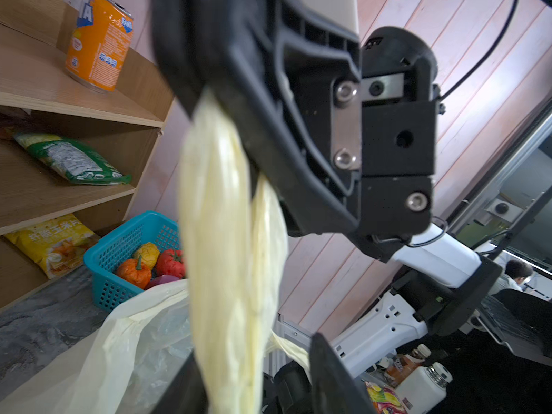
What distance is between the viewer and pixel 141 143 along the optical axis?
468mm

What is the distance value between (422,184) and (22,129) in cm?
55.7

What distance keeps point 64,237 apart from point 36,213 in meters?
0.184

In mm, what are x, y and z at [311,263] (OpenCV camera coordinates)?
(102, 159, 698)

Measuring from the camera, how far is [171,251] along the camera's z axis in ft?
1.850

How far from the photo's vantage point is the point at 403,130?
0.094 m

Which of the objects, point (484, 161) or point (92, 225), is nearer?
point (92, 225)

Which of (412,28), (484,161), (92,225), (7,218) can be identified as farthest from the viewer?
(484,161)

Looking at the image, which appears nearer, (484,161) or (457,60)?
(457,60)

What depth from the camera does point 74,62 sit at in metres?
0.322

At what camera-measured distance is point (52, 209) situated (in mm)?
312

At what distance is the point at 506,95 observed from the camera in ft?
1.931

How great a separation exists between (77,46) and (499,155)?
0.877 meters

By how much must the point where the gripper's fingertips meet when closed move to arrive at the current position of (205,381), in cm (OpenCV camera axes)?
(-0.9, -1.4, -3.9)

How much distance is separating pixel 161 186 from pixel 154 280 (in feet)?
0.848

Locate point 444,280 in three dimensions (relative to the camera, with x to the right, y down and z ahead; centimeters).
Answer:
(23.3, 9.6, 33.6)

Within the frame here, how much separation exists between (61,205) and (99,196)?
73mm

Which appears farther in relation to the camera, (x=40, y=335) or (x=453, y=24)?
(x=453, y=24)

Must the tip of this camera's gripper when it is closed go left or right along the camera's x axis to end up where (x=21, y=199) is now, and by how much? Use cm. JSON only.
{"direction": "left", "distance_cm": 34.1}

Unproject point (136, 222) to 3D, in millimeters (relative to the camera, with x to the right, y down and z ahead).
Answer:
(-320, 33, 508)

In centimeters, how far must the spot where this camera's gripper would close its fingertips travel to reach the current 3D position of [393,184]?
8.1

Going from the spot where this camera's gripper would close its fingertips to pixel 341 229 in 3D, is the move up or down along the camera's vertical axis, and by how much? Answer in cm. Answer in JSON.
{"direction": "up", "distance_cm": 4.6}

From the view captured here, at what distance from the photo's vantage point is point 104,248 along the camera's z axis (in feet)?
1.323

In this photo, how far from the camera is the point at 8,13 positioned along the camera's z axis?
1.148 feet

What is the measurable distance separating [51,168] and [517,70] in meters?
0.965

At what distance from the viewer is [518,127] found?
0.605 metres

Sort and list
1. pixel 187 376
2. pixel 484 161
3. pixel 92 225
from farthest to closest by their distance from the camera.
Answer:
pixel 484 161 → pixel 92 225 → pixel 187 376
